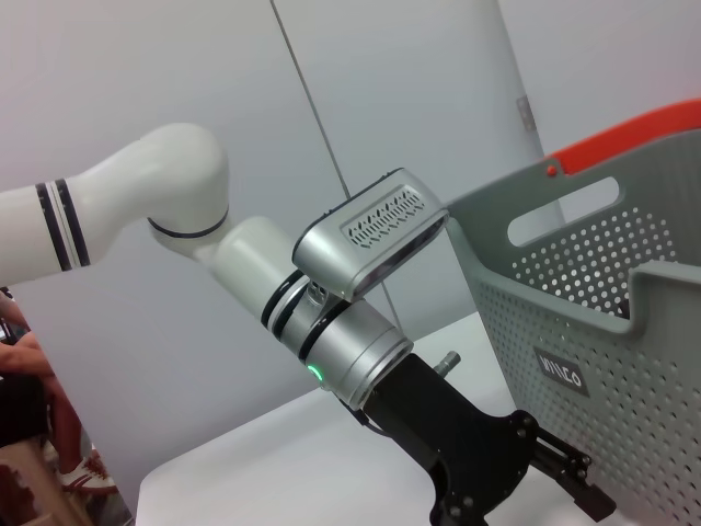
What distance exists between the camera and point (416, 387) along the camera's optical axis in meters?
0.41

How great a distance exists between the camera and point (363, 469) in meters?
0.59

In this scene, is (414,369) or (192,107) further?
(192,107)

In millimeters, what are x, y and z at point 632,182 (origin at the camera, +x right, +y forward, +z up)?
(242, 587, 74)

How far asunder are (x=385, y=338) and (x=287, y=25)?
1.538 ft

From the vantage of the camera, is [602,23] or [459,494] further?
[602,23]

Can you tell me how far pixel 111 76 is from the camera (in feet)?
2.39

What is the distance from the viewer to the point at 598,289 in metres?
0.60

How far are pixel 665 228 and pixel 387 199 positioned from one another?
322 mm

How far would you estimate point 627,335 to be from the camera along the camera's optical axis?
31.4cm

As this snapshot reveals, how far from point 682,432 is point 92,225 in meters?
0.38

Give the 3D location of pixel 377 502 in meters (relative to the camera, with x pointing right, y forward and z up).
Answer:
(0.017, 0.539, -0.190)

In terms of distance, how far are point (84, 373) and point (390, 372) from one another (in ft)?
1.68

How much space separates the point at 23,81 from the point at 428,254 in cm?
50.2

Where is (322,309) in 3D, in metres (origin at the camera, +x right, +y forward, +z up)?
(-0.022, 0.429, -0.028)

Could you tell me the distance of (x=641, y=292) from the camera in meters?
0.28

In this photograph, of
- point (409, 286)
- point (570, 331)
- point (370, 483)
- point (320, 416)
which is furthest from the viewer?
point (409, 286)

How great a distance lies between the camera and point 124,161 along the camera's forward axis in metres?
0.46

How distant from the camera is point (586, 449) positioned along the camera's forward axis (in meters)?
0.43

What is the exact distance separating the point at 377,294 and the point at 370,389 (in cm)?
44.2

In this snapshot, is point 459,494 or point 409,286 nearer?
point 459,494

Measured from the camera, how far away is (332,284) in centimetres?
38.6

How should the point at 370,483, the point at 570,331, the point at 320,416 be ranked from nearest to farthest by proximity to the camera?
the point at 570,331 < the point at 370,483 < the point at 320,416
